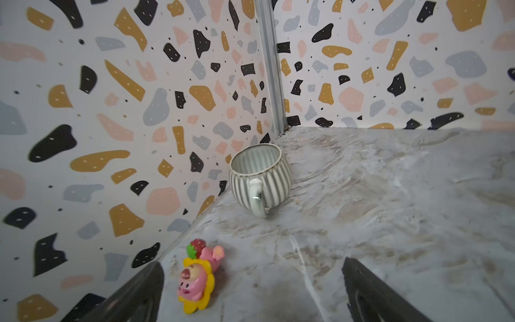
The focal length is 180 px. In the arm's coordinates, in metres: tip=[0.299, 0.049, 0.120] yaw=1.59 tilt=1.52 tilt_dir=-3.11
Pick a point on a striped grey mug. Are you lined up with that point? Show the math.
Striped grey mug: pixel (260, 178)
Spot straight below the gripper: below the picture
Gap right in the picture ≈ 0.003 m
Gap up in the picture ≈ 0.151 m
Picture right, in the arm's axes = (cos(yaw), sin(yaw)) = (cos(1.59), sin(1.59)) = (-0.019, 1.000)
Picture up, in the arm's axes = (-sin(yaw), cos(yaw)) = (-1.000, -0.019)
Move = gap right × picture right + gap up × picture up = 0.003 × (-0.019, 1.000) + 0.151 × (-1.000, -0.019) = (-0.151, 0.000) m
New position = tip + move = (0.299, 0.049) + (-0.151, 0.000) = (0.148, 0.049) m
Distance to move = √((-0.151)² + 0.000²) = 0.151 m
Lined up (within 0.02 m)? 0.151 ≥ 0.02, so no
